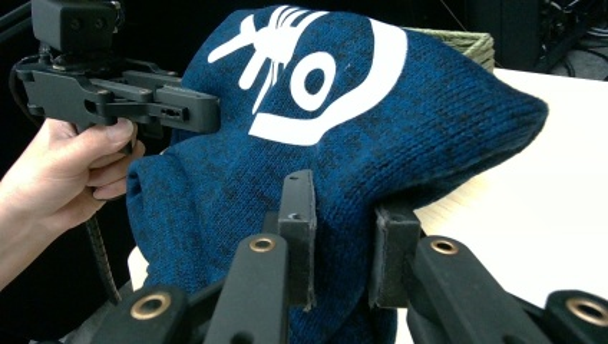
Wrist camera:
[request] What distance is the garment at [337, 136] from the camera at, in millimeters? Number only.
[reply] 98
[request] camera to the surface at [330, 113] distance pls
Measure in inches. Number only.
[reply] 4.4
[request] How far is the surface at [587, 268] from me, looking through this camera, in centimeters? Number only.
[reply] 24.9
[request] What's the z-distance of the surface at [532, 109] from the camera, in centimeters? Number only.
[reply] 7.4
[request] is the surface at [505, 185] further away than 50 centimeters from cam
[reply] no
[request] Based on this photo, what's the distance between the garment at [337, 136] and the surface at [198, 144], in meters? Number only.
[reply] 0.117
